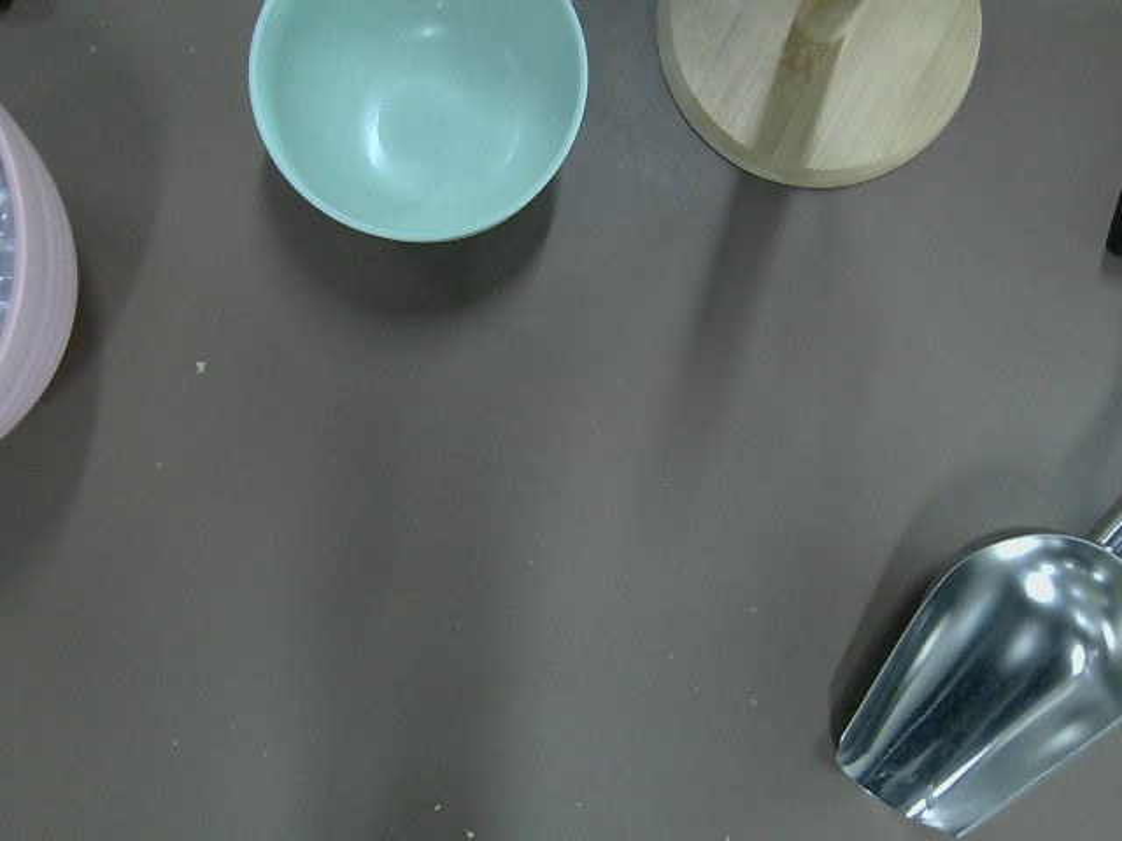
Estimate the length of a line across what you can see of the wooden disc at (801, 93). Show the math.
Real size ≈ 13.4 cm
Edges: (674, 93), (965, 93)
Size in pixels = 965 - 674 = 291 px
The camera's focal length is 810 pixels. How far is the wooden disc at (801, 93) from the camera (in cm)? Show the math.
Depth = focal length * real size / size in pixels = 810 * 13.4 / 291 = 37.3 cm
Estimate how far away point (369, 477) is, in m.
0.373
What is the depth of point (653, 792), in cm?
37.2
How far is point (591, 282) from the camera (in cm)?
37.7
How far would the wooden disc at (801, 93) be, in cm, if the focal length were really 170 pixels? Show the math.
Depth = focal length * real size / size in pixels = 170 * 13.4 / 291 = 7.8 cm
